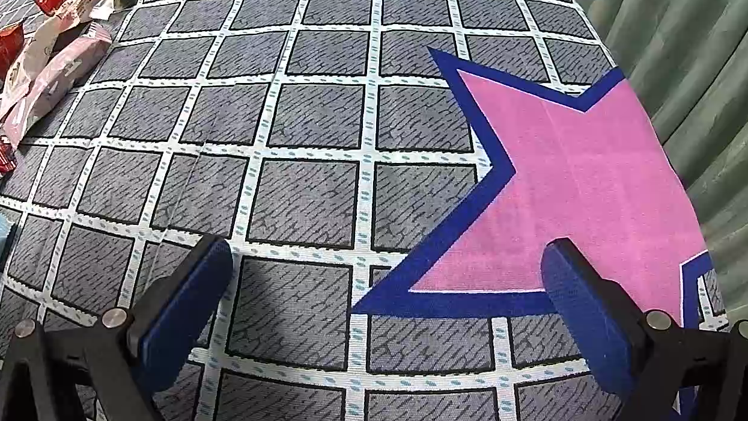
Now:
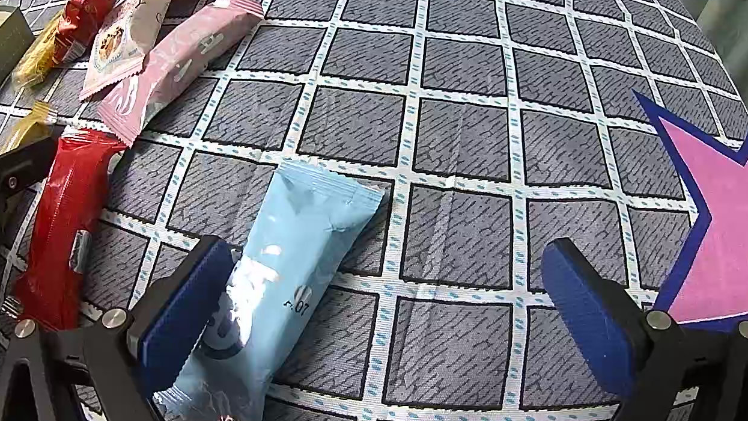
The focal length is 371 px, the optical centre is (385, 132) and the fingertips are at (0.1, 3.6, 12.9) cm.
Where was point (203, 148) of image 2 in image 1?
[59, 143]
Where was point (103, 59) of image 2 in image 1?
[10, 88]
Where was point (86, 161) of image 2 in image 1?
out of view
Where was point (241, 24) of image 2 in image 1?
[95, 49]
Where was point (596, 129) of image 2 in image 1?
[362, 90]
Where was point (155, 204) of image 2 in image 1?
[29, 188]
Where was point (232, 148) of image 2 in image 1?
[74, 140]
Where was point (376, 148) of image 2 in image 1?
[158, 128]
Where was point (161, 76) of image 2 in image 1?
[37, 95]
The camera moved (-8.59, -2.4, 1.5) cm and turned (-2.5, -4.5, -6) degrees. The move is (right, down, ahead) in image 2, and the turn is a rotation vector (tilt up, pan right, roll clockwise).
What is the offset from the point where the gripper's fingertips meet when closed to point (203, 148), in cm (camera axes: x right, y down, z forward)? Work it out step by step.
Same point in image 1: (59, 143)
Lens distortion: too large to triangulate
Depth by eye: about 13.5 cm
Right of the camera: about -7.2 cm
Down from the camera: about 0.6 cm
Offset = (right, down, depth) - fingertips = (-7.2, 0.6, 13.5) - (0.1, 3.6, 12.9) = (-7.3, -3.0, 0.6) cm
Between the fingers? no
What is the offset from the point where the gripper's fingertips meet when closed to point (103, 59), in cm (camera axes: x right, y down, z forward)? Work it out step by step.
Same point in image 1: (10, 88)
Lens distortion: too large to triangulate
Depth by eye: about 15.3 cm
Right of the camera: about -15.1 cm
Down from the camera: about -3.9 cm
Offset = (right, down, depth) - fingertips = (-15.1, -3.9, 15.3) - (0.1, 3.6, 12.9) = (-15.2, -7.5, 2.4) cm
Between the fingers? no
